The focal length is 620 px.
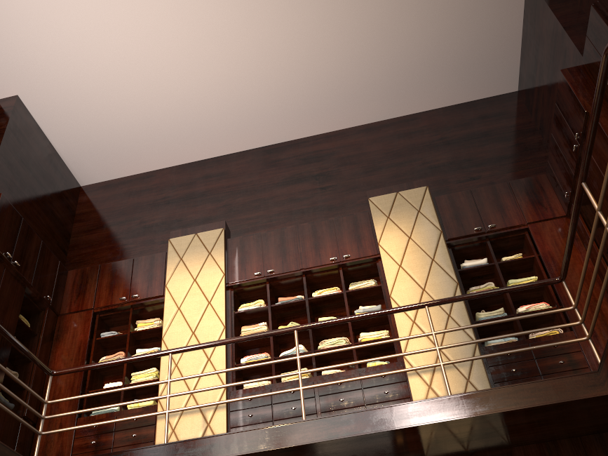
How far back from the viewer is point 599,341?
4.91 meters

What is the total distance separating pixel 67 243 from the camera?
23.5 feet

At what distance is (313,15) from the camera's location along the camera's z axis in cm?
628

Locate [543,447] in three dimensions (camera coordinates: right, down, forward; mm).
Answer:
(1651, 1518, 4368)

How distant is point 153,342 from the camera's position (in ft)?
20.0

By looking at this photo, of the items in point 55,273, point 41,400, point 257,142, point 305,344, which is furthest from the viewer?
point 257,142

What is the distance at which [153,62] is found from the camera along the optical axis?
653cm

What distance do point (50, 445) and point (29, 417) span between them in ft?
1.02

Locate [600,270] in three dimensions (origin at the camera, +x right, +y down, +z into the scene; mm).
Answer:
(2445, 349, 5188)

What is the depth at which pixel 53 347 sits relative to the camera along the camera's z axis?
591 centimetres

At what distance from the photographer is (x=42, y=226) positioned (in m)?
6.66

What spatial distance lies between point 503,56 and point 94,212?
5076mm

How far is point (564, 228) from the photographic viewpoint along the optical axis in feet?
18.4

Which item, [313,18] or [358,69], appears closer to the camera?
[313,18]

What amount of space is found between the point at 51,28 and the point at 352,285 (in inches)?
154

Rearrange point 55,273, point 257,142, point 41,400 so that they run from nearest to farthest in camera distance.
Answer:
point 41,400
point 55,273
point 257,142

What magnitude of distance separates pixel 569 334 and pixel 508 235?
1.12 meters

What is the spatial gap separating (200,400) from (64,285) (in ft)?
7.02

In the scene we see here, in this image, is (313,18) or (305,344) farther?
(313,18)

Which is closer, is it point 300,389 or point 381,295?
point 300,389

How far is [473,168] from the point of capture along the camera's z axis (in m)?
6.69

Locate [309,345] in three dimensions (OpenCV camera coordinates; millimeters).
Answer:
(51, 1080, 5751)

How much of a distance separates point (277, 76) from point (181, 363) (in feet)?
10.7
